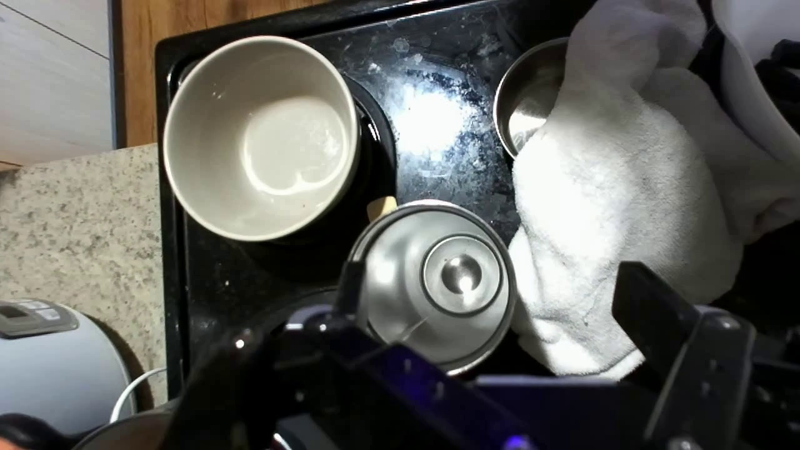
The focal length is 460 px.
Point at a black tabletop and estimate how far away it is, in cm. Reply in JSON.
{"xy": [456, 53], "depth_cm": 40.5}
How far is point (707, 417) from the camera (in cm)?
7.6
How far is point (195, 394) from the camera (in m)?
0.090
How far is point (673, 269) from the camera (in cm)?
29.6
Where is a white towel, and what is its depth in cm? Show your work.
Location: (612, 207)
Endpoints: (553, 107), (713, 300)
Apparent span = √((713 - 553)² + (300 - 107)²) = 251 px
Physical span ≈ 17.0 cm
Depth = focal length · physical span / apparent span = 460 · 17.0 / 251 = 31.2 cm
